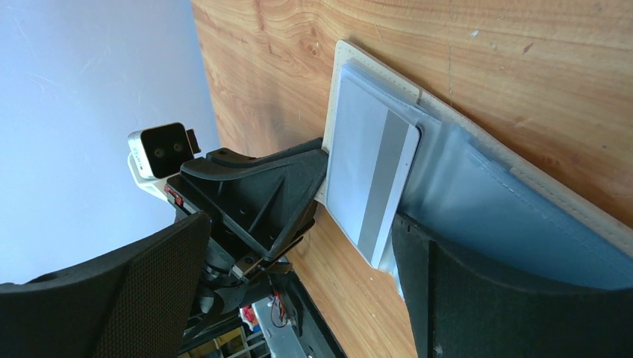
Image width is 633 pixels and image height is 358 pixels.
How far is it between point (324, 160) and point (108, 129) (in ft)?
1.752

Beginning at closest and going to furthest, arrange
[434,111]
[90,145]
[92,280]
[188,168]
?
1. [92,280]
2. [434,111]
3. [188,168]
4. [90,145]

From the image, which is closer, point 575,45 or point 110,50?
point 575,45

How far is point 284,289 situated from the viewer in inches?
17.15

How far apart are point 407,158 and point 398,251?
0.138 ft

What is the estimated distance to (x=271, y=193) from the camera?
0.708ft

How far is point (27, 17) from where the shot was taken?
1.484ft

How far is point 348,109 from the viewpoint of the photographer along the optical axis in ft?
0.503

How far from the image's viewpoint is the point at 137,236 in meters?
0.696

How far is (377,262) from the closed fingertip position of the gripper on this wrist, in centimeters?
4.9

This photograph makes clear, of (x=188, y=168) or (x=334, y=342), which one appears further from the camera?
(x=334, y=342)

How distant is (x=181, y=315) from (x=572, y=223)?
127 mm

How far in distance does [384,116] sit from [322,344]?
32.0 cm

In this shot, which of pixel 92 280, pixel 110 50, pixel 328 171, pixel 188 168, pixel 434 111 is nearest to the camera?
pixel 92 280

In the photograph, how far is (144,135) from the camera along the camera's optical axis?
10.14 inches

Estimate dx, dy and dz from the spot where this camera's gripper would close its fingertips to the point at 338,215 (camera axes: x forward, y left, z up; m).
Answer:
(0.041, -0.021, -0.003)

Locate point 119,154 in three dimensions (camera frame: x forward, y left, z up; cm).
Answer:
(59.6, 36.3, 4.3)

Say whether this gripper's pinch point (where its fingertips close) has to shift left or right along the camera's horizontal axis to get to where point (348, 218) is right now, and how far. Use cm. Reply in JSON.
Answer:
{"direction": "right", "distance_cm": 2.6}

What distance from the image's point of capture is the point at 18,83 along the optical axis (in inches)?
18.98

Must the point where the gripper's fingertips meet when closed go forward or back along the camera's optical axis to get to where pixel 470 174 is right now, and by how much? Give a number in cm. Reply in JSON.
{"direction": "back", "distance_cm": 4.1}

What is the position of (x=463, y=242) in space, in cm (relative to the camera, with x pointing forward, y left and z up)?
(11.7, -5.5, -2.4)

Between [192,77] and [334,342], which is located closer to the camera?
[334,342]

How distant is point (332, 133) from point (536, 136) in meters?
0.104

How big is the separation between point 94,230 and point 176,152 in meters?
0.504

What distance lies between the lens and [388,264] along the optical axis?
0.164 meters

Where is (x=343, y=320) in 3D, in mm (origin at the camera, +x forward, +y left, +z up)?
(283, -27, -127)

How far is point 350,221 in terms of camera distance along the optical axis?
0.585 feet
